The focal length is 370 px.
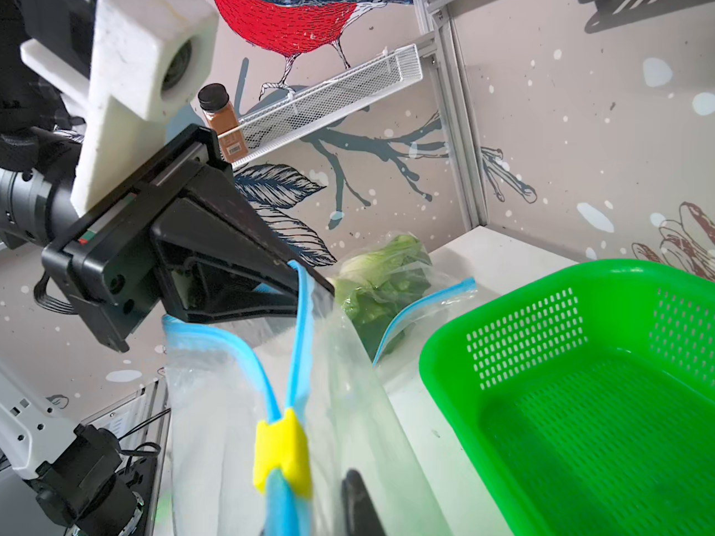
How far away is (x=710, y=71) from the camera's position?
1.442 feet

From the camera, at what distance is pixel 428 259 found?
0.637 m

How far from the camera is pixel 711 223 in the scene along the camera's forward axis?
1.616 feet

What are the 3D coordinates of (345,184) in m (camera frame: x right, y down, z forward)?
(-0.028, -0.160, 0.773)

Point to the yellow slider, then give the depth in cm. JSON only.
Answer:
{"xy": [280, 452], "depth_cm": 7.5}

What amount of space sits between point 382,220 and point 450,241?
0.179m

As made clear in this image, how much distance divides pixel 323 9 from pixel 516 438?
2.227 feet

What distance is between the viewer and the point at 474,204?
0.865 meters

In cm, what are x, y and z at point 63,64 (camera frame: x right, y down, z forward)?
(-9.4, -6.1, 11.1)

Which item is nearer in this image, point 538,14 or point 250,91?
point 538,14

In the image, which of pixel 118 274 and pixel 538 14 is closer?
pixel 118 274

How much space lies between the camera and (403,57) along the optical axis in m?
0.641

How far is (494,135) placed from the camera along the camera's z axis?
29.73 inches

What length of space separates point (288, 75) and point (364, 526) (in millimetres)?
718

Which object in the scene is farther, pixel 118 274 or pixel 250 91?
pixel 250 91

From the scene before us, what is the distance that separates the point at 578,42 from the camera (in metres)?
0.543

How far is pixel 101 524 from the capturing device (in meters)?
0.426

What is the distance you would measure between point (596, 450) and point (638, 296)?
0.158 m
